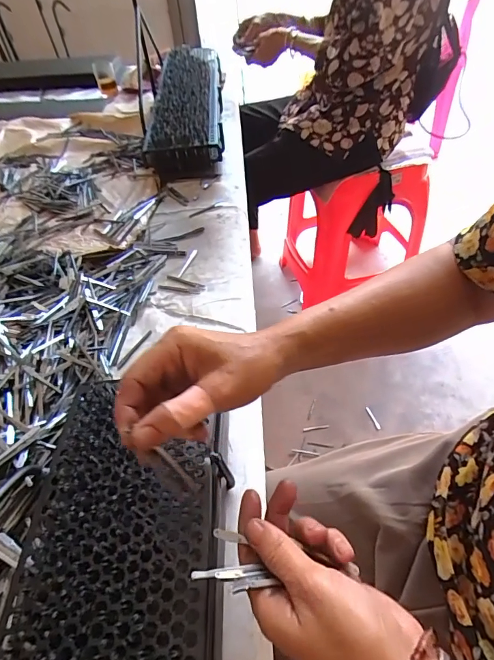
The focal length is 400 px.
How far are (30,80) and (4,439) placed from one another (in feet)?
4.060

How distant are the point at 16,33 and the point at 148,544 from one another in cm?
206.7

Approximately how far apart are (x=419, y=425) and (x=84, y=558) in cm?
97.5

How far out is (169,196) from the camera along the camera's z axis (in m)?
0.762

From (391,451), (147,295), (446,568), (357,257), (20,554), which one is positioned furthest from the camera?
(357,257)

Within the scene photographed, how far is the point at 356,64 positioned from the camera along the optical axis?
831 millimetres

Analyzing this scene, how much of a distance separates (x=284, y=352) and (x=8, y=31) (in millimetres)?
2052

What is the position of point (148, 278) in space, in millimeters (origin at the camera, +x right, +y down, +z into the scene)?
(-147, -77, 595)

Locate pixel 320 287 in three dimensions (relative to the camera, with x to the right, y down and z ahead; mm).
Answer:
(234, -134, 1273)

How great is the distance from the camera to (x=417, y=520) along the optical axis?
37.8cm

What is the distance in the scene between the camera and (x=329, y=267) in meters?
1.233

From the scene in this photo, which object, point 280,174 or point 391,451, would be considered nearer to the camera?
point 391,451

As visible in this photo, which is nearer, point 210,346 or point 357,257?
point 210,346

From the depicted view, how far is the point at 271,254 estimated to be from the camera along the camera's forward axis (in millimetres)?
1901

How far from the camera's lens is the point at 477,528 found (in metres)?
0.317

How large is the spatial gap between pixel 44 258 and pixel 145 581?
0.498 m

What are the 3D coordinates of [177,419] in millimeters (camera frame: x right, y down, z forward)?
(-43, 55, 245)

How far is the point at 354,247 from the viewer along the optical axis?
60.46 inches

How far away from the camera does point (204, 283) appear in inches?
22.89

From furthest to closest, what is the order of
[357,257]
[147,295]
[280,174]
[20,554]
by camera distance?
[357,257]
[280,174]
[147,295]
[20,554]

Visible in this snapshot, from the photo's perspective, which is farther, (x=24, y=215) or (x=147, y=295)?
(x=24, y=215)

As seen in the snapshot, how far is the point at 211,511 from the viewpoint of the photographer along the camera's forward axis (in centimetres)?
30.3

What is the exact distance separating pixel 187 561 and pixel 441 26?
1.071 metres
